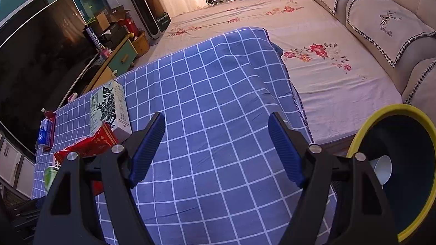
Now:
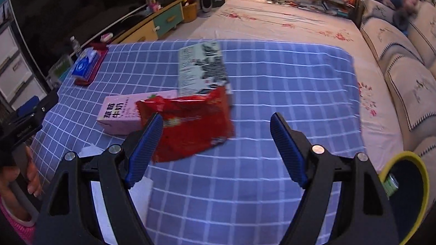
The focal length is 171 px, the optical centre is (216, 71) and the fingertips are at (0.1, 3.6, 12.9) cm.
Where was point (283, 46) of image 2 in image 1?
[174, 57]
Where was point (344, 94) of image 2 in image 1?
[252, 81]
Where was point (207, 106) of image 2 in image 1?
[96, 144]
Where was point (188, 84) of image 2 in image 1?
[93, 129]
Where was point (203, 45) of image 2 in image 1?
[103, 89]
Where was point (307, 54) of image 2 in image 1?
[200, 55]
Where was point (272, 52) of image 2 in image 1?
[161, 69]
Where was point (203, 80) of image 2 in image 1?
[101, 121]
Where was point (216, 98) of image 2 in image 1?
[100, 136]
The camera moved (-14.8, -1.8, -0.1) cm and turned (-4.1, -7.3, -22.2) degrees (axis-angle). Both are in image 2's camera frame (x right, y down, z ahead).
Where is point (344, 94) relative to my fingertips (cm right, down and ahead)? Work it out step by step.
In image 1: (252, 81)
Lens distortion: too large to triangulate
Depth by eye: about 23.2 cm
Right of the camera: about 22.2 cm
Down from the camera: about 3.9 cm
Offset = (right, down, depth) - fingertips = (22.2, 3.9, 23.2) - (0.1, 3.6, 12.9) = (22.1, 0.3, 10.3) cm
Between the fingers? no
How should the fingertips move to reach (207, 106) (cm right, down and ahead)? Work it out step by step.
In image 1: (96, 144)
Lens distortion: too large to triangulate
Depth by eye: about 19.3 cm
Right of the camera = (x - centre x) * depth / focal length = (207 - 216) * 19.3 / 171 = -1.0 cm
Down from the camera = (y - centre y) * depth / focal length = (106 - 71) * 19.3 / 171 = 4.0 cm
Offset = (right, down, depth) - fingertips = (-1.0, 4.0, 19.3) - (0.1, 3.6, 12.9) = (-1.1, 0.4, 6.4) cm
Between the fingers? no
